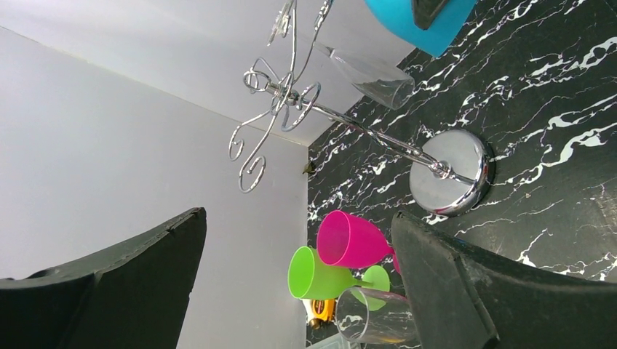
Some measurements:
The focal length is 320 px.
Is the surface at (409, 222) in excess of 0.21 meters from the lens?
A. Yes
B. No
B
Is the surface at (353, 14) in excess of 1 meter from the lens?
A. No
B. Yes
A
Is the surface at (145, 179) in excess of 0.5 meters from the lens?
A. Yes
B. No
A
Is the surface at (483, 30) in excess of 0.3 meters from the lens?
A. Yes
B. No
A
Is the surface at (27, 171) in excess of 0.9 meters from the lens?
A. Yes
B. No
B
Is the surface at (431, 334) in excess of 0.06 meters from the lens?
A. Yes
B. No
A
